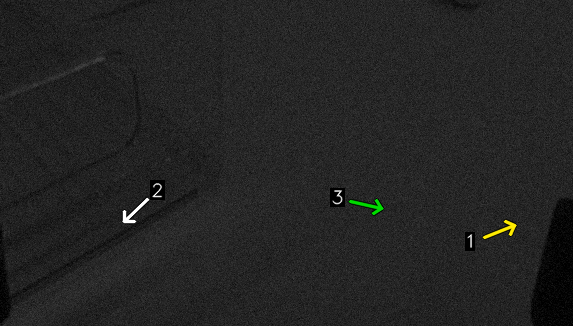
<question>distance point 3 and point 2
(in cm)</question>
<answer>8.8 centimetres</answer>
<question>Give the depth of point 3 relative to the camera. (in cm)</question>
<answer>19.0 centimetres</answer>
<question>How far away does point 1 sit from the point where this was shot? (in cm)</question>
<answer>18.9 centimetres</answer>
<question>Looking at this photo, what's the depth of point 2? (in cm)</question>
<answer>17.4 centimetres</answer>
